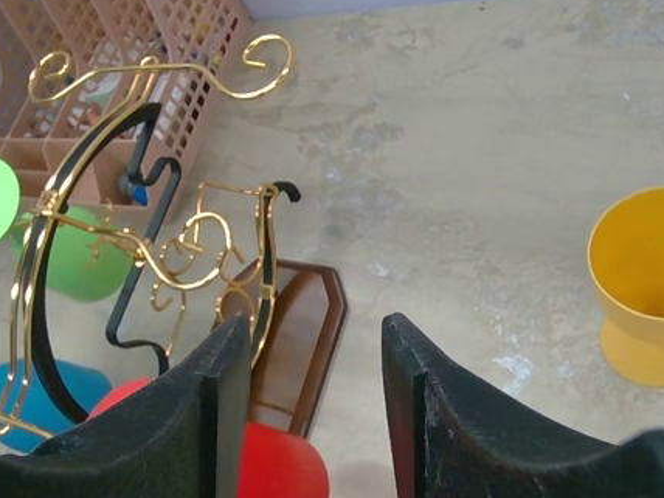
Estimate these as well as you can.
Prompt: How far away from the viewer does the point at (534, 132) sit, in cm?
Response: 60.1 centimeters

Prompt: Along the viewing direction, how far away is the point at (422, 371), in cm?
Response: 10.3 centimeters

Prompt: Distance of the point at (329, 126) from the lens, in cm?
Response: 70.5 centimeters

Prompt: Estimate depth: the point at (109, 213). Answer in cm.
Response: 75.2 centimeters

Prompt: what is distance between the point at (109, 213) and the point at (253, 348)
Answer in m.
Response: 0.295 meters

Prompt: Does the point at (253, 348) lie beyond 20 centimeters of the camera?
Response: yes

